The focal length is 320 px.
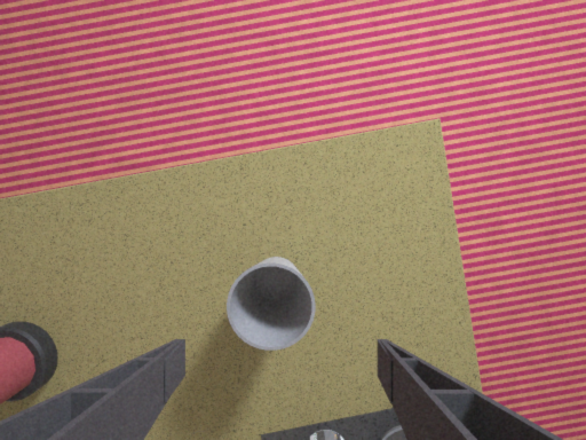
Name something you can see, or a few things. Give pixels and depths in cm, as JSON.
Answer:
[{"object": "cup", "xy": [270, 305], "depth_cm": 37.2}]

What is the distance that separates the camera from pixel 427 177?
1.263 feet

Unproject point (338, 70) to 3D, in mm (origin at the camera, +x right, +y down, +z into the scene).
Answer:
(185, -610, 1294)

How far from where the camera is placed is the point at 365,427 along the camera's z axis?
1.308 ft

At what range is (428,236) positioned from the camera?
389 millimetres

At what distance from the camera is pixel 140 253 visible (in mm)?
387

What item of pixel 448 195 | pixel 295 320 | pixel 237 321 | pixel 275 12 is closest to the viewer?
pixel 237 321

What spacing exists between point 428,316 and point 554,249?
1.33 meters

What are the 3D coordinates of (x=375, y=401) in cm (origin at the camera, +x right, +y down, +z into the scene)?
(10.4, 22.8, 39.9)

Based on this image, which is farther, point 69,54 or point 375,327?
point 69,54

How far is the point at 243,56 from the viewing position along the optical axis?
1.29 m

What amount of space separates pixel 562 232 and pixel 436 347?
1344mm

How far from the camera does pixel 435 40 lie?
1.29 meters

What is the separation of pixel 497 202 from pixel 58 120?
1.84m

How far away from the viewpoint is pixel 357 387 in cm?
39.8

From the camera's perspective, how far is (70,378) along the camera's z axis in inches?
15.54

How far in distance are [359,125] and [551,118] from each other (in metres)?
0.79
